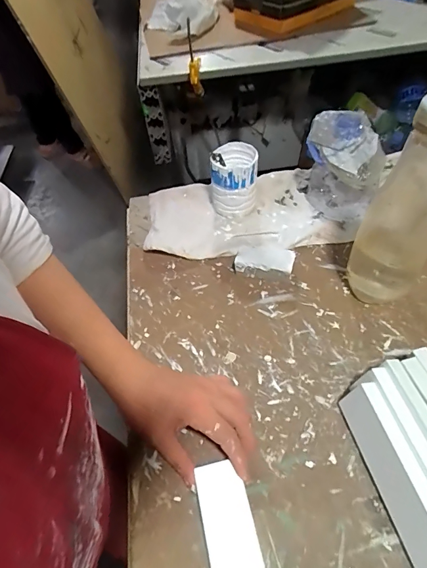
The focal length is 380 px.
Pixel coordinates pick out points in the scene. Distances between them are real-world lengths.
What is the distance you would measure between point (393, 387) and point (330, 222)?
263mm

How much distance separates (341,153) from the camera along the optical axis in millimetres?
479

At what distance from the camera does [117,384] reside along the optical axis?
1.148 ft

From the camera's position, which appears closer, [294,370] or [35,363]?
[35,363]

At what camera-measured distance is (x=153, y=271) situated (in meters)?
0.508

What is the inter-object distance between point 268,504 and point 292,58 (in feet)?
3.687

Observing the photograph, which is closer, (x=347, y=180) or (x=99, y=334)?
(x=99, y=334)

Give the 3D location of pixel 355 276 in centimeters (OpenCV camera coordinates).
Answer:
(16.9, -0.9, 44.9)

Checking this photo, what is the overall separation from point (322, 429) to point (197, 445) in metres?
0.121

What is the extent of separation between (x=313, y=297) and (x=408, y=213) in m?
0.140

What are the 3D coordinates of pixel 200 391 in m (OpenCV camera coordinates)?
(-0.012, 0.099, 0.345)

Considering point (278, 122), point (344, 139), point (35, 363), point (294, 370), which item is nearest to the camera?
point (35, 363)

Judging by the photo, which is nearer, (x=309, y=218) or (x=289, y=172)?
(x=309, y=218)

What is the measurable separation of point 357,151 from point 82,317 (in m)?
0.394

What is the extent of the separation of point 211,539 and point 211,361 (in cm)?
16.5

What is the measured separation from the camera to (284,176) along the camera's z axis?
610mm

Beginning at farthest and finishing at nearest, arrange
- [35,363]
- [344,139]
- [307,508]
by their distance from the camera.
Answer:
[344,139], [307,508], [35,363]

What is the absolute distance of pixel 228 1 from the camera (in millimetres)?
1342

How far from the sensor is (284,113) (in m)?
1.509

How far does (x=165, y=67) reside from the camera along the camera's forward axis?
1034mm

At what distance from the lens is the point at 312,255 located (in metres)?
0.508

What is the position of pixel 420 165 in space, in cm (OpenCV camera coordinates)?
(18.4, -10.5, 33.5)

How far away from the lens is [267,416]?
37.3 cm
